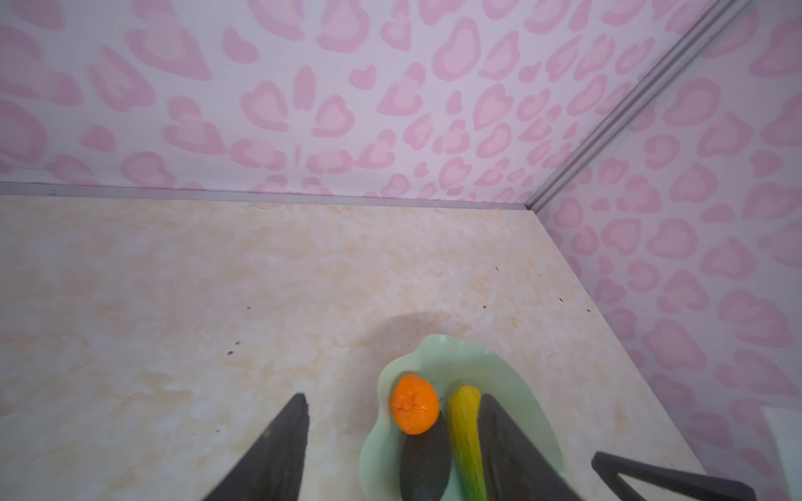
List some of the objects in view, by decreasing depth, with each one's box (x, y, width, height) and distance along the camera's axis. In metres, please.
- light green bowl: [359, 335, 205, 166], 0.345 m
- yellow green cucumber: [449, 385, 38, 116], 0.321 m
- orange fruit: [391, 374, 49, 61], 0.280 m

